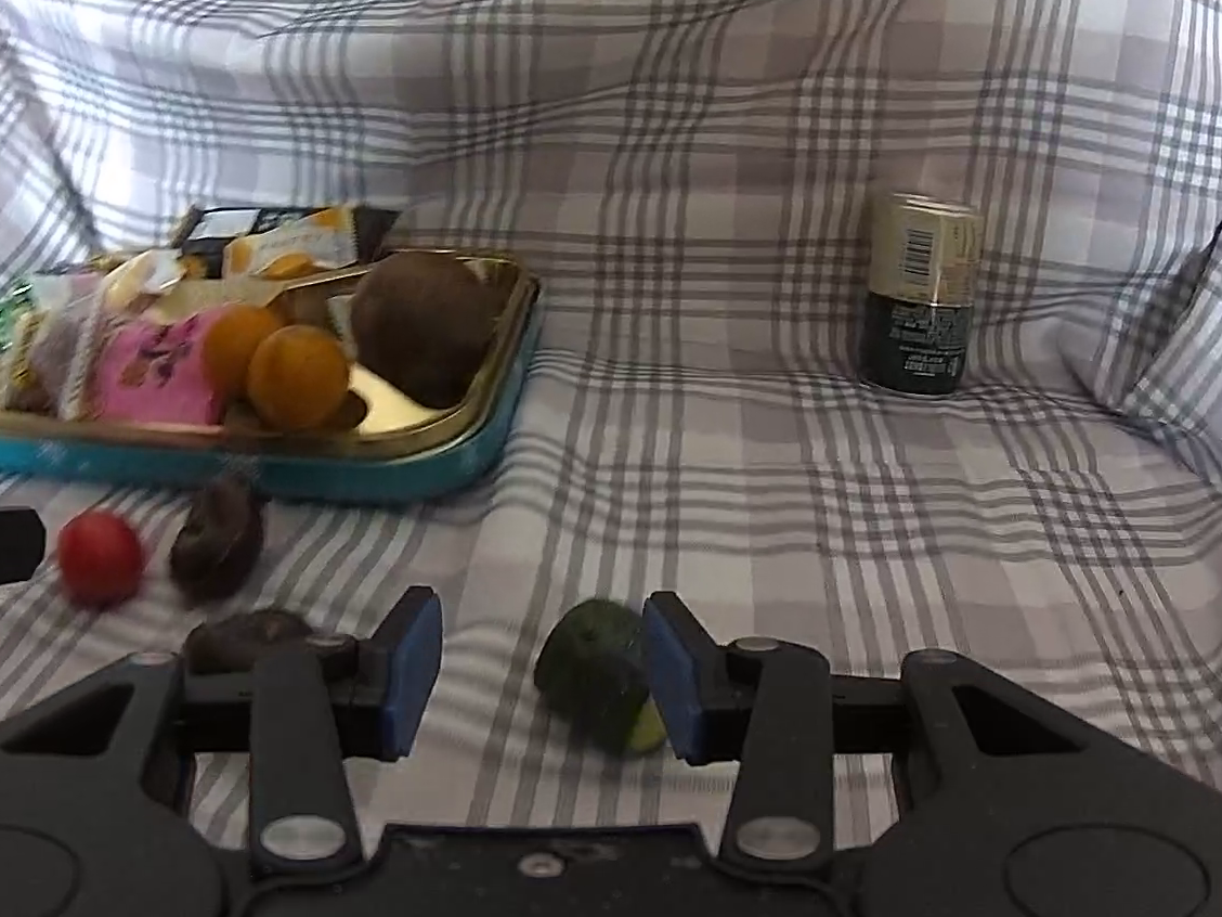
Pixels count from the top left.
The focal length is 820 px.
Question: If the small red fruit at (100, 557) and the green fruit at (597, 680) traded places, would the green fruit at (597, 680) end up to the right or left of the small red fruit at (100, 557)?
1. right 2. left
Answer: 2

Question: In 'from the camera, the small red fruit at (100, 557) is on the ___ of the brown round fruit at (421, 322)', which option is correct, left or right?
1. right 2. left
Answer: 2

